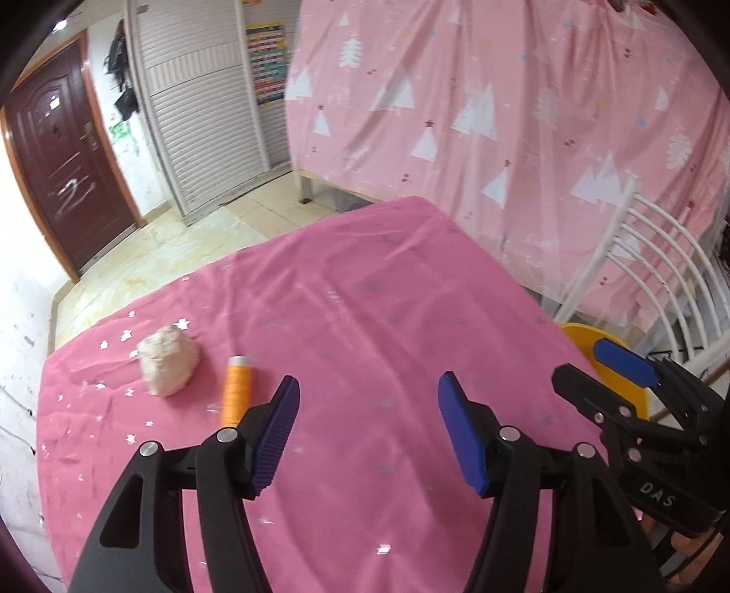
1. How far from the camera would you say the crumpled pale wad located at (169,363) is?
15.8 centimeters.
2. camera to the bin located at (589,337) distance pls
34.2 centimeters.
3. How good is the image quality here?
The scene is fairly bright but a little soft, with dark, rounded corners.
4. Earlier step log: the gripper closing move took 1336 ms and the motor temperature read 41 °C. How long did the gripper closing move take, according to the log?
1336 ms
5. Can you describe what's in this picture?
Black gripper jaws with blue pads reach over a pink cloth holding a crumpled pale lump and a slim orange item, with a doorway and a hanging pink sheet behind.
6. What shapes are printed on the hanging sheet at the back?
White trees and triangles
